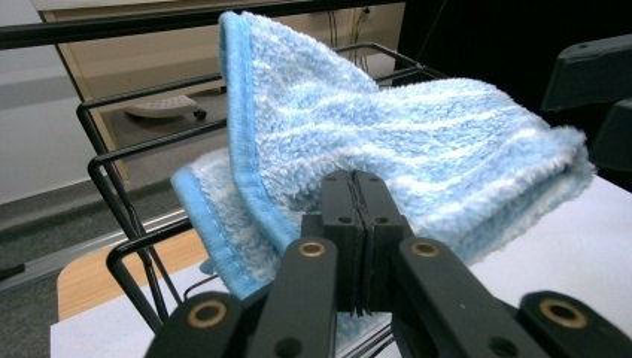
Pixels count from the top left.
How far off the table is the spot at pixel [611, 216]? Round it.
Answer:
roughly 0 cm
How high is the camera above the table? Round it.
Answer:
roughly 35 cm
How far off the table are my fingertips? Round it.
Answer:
roughly 27 cm
